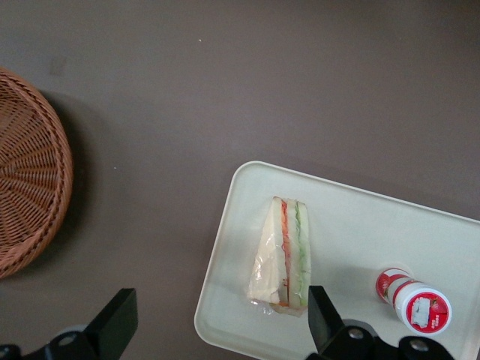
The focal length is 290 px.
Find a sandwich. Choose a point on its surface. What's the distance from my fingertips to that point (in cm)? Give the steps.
Where the fingertips would meet: pixel (220, 277), depth ≈ 16.3 cm
Sandwich: pixel (279, 284), depth ≈ 30.8 cm
Forward = object depth − fingertip depth = 30.8 − 16.3 = 14.5 cm
Right of the fingertips ≈ 5.2 cm
Down from the fingertips ≈ 5.4 cm
Total distance = √(forward² + right² + down²) = √(14.5² + 5.2² + 5.4²) = 16.3 cm
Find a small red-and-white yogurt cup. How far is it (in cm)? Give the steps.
Position in the image: (422, 307)
Edges: (398, 316), (428, 286)
Span in pixels = √((428 − 398)² + (316 − 286)²) = 42 px
Real span ≈ 4.8 cm
Distance = focal length × real span ÷ span in pixels = 290 × 4.8 ÷ 42 = 33.1 cm
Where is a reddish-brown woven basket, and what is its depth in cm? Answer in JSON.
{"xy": [35, 155], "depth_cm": 41.7}
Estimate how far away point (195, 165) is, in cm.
41.9
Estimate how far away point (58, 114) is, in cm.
43.0
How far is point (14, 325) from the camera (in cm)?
43.4
